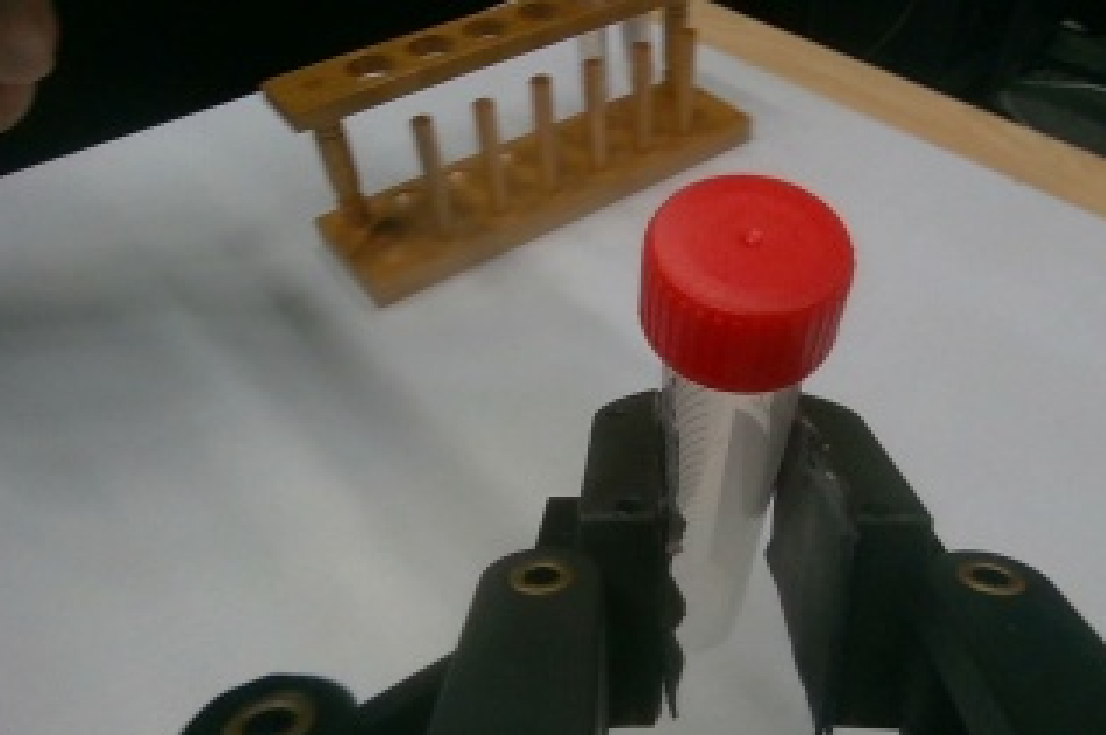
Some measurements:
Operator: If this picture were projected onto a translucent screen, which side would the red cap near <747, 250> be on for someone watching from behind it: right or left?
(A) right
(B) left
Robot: (B)
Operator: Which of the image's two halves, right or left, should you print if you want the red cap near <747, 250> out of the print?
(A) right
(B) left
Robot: (B)
